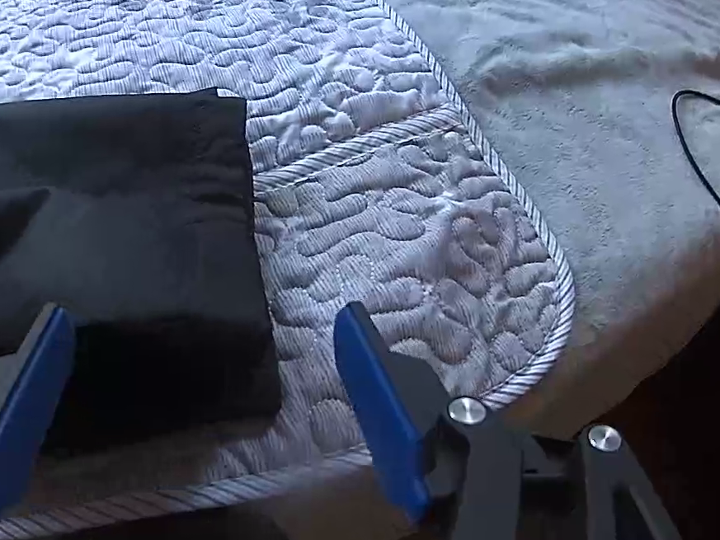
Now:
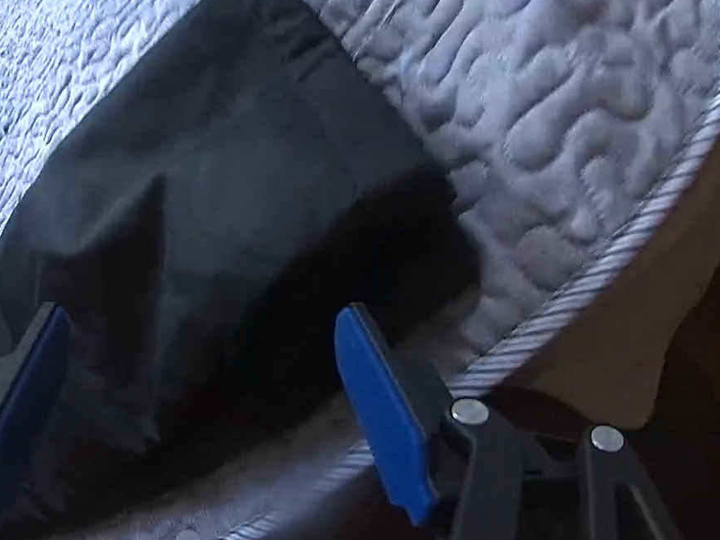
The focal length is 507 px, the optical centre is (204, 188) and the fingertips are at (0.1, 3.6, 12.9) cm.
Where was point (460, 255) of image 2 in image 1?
[260, 392]
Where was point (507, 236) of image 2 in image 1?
[311, 395]
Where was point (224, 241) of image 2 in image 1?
[56, 277]
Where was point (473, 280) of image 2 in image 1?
[266, 414]
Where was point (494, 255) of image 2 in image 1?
[294, 403]
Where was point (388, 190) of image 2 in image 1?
[216, 319]
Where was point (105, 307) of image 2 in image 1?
out of view
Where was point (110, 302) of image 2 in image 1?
out of view
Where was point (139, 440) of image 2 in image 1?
out of view
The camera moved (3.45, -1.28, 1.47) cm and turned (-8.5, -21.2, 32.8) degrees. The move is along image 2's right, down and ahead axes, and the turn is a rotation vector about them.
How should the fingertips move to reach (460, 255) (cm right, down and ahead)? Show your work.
Same point in image 1: (260, 392)
Lens distortion: too large to triangulate
Depth by eye: about 15.1 cm
Right of the camera: about 8.5 cm
Down from the camera: about 2.2 cm
From the fingertips = (right, down, depth) - fingertips = (8.5, 2.2, 15.1) - (0.1, 3.6, 12.9) = (8.4, -1.4, 2.2) cm
Would the fingertips close on that exact spot? no
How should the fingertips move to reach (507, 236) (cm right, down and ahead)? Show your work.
Same point in image 1: (311, 395)
Lens distortion: too large to triangulate
Depth by eye: about 14.5 cm
Right of the camera: about 10.0 cm
Down from the camera: about 1.6 cm
From the fingertips = (right, down, depth) - fingertips = (10.0, 1.6, 14.5) - (0.1, 3.6, 12.9) = (9.9, -2.0, 1.6) cm
Would the fingertips close on that exact spot? no
